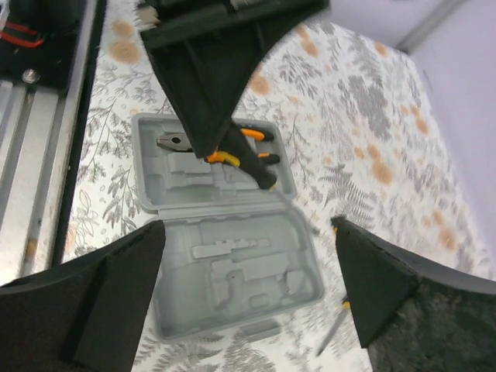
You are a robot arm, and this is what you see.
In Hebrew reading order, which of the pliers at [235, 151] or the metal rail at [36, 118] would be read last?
The metal rail.
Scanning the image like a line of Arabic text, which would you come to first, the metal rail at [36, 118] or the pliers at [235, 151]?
The pliers.
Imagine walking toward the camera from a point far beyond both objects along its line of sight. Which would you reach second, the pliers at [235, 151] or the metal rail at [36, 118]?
The pliers.
